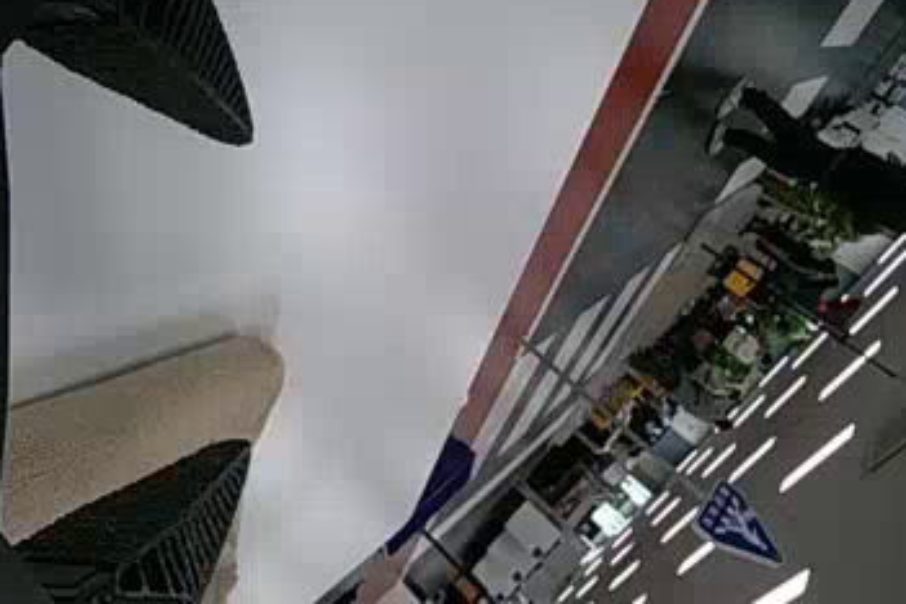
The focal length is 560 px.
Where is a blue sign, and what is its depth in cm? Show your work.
Location: (729, 525)
Edge pixels: (705, 504), (781, 552)
Apparent span = √((781 − 705)² + (552 − 504)²) = 90 px
True span ≈ 47.8 cm
Distance = focal length × true span ÷ apparent span = 560 × 47.8 ÷ 90 = 297.4 cm
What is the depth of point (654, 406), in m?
9.48
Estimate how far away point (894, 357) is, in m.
6.44
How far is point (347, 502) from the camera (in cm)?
69.4
